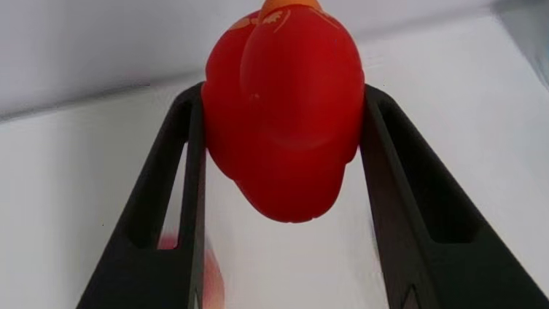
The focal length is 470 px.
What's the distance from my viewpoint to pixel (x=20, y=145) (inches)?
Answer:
16 in
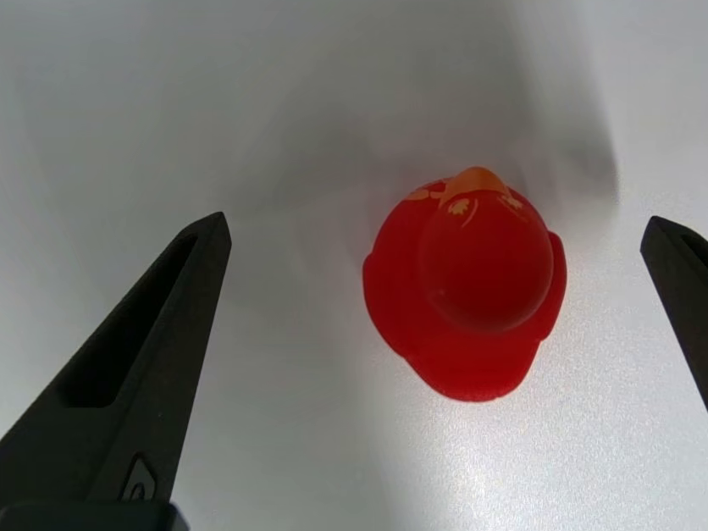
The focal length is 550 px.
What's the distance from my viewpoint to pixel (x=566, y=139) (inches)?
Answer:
5 in
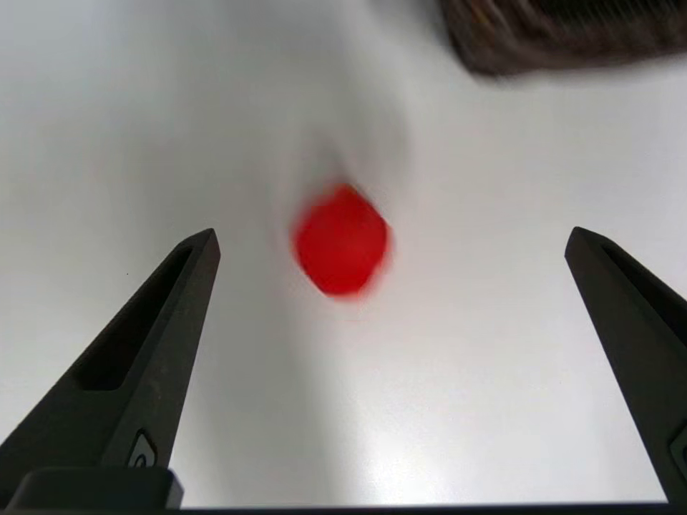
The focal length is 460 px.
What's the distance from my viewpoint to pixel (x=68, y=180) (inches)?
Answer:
9 in
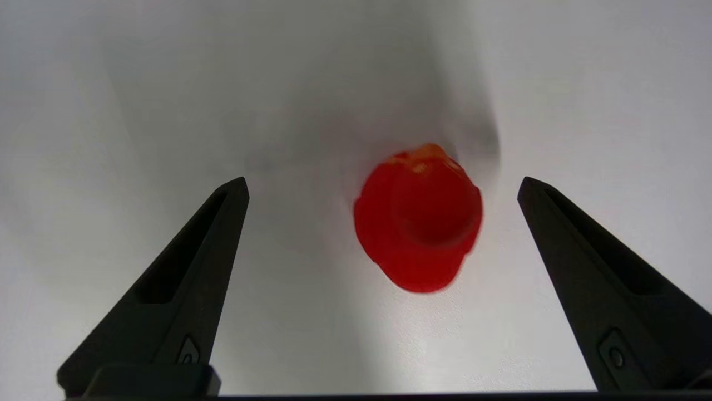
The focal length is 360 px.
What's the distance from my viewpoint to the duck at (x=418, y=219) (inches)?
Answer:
4 in
